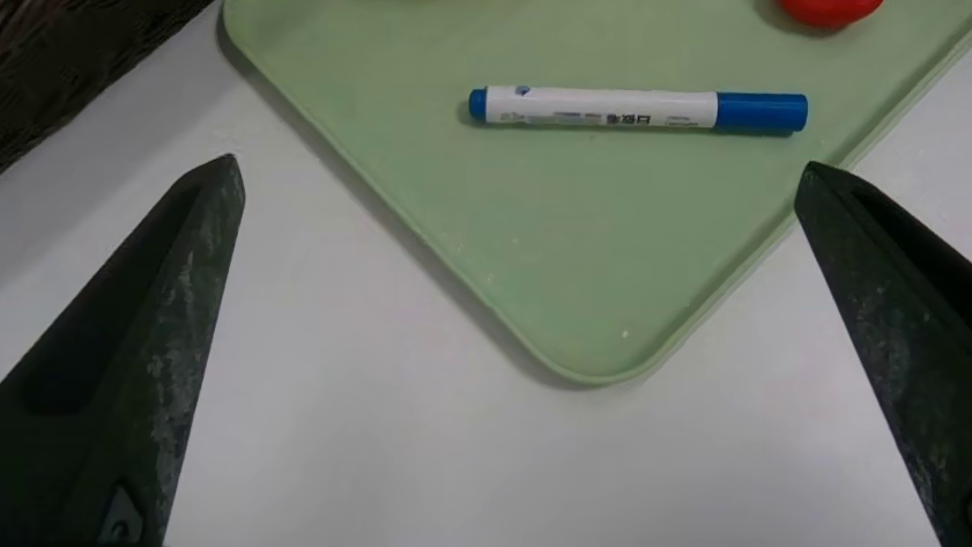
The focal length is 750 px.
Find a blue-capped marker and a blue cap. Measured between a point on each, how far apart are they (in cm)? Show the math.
Blue-capped marker: at (499, 104), depth ≈ 32.2 cm
Blue cap: at (751, 110), depth ≈ 31.3 cm
Difference in the image plane ≈ 10.6 cm
Depth difference = 32.2 - 31.3 = 0.9 cm
Total distance = √(difference in the image plane² + depth difference²) = √(10.6² + 0.9²) = 10.6 cm
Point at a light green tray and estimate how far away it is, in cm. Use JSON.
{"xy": [598, 229], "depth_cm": 31.4}
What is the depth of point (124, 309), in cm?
8.7
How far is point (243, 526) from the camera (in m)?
0.286
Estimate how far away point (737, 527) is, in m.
0.273
